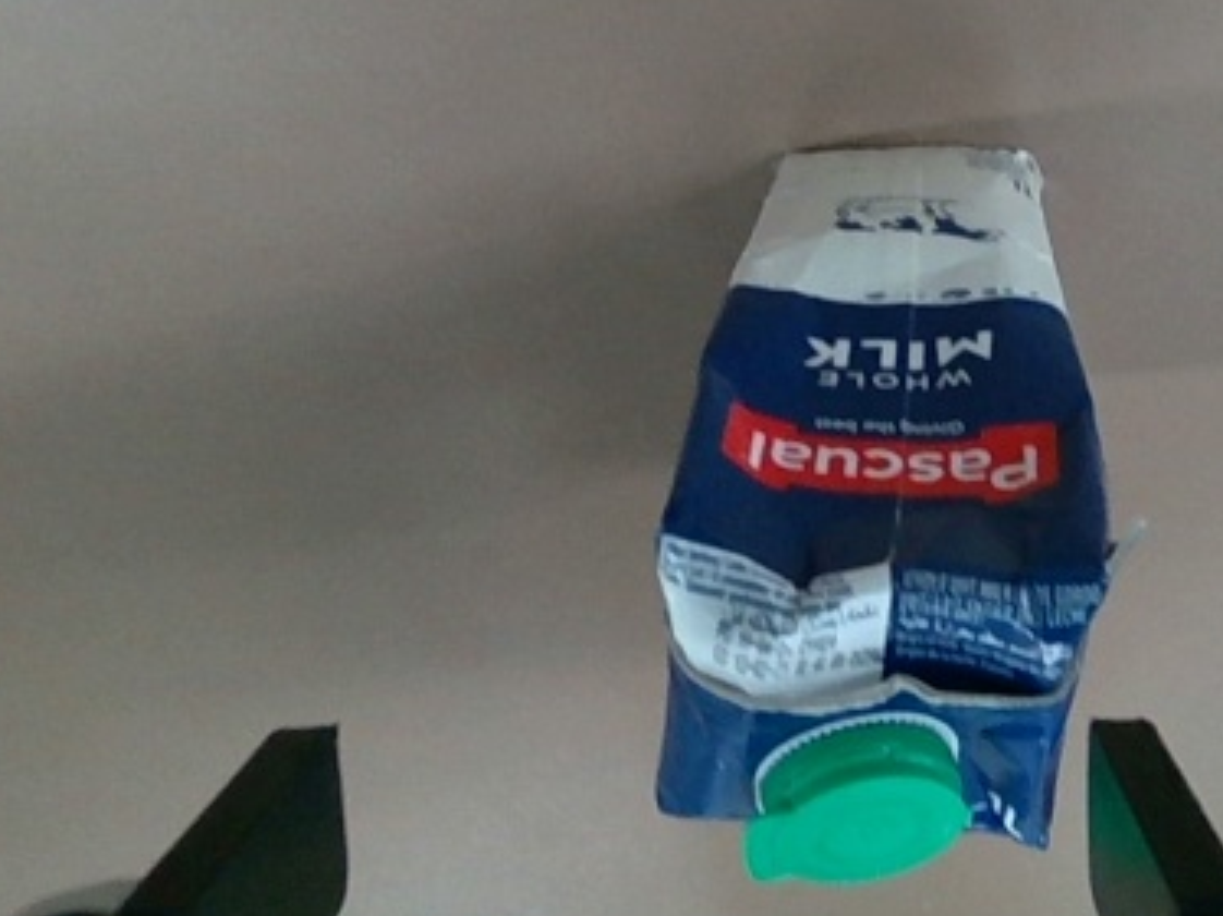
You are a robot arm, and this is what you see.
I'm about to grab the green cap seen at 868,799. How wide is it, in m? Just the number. 0.030
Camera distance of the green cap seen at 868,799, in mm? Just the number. 188
